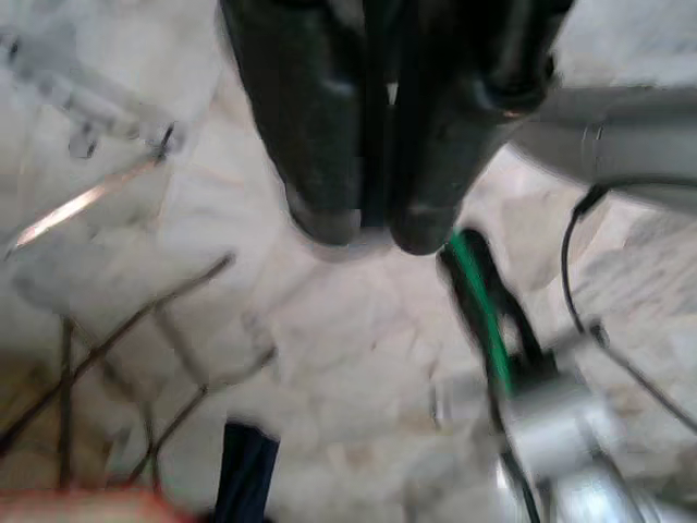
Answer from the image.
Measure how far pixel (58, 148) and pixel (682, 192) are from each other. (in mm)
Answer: Looks like 1119 millimetres.
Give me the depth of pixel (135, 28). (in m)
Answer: Estimated at 0.832 metres.
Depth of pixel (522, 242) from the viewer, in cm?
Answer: Looks like 114.1 centimetres.
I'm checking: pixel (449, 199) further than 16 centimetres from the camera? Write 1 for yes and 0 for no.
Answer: 0
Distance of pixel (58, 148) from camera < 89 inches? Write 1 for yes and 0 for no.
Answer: 1
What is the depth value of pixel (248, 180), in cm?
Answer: Around 101.6 centimetres.
